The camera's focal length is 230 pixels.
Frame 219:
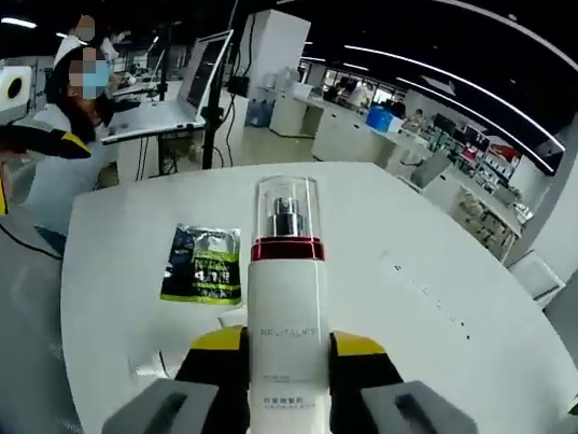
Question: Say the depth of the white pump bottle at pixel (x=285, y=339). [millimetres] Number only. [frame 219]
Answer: 87

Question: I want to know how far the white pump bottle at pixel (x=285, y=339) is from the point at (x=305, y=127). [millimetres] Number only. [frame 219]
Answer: 3941

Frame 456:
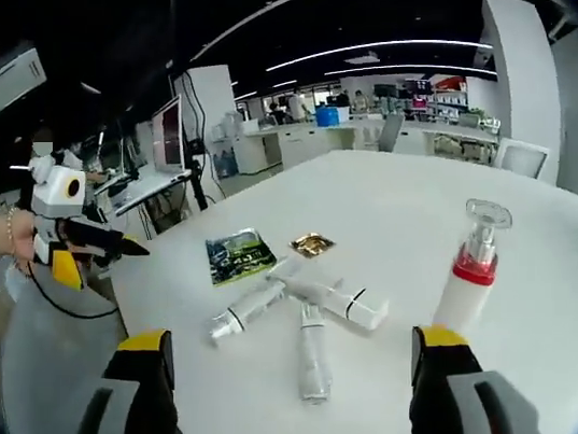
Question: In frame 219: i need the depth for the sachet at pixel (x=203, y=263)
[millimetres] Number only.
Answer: 326

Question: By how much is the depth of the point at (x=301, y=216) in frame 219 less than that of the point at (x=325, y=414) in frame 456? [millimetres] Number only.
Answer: 34

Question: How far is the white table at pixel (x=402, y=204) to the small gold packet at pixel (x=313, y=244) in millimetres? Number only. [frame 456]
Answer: 250

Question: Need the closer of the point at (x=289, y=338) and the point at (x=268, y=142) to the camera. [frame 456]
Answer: point at (x=289, y=338)

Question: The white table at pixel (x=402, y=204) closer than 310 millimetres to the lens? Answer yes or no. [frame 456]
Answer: No

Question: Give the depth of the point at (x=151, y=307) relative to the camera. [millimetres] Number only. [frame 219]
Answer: 243

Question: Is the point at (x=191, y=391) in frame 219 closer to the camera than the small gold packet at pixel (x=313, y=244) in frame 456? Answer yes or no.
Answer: Yes

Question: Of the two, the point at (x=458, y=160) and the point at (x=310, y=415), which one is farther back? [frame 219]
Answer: point at (x=458, y=160)

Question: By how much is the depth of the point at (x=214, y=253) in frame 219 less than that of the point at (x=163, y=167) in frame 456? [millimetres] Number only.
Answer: 387

